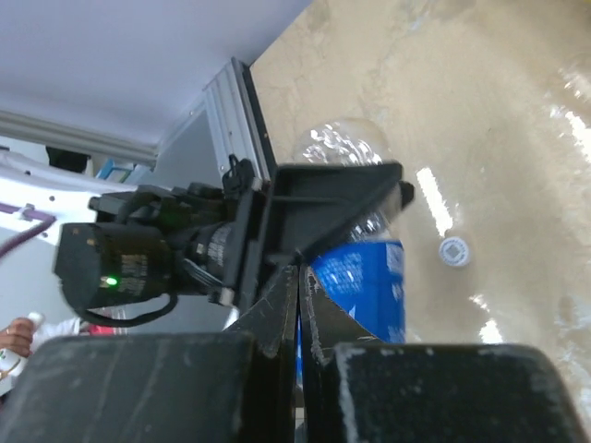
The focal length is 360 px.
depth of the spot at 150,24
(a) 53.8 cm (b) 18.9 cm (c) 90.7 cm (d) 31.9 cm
a
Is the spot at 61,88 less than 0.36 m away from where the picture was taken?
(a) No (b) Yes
a
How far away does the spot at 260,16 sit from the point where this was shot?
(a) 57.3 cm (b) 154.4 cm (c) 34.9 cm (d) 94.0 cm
a
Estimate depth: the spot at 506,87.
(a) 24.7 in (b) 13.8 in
b
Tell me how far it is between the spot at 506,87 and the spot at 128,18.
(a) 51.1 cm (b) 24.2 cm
a
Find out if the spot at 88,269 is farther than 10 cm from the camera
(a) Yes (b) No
a
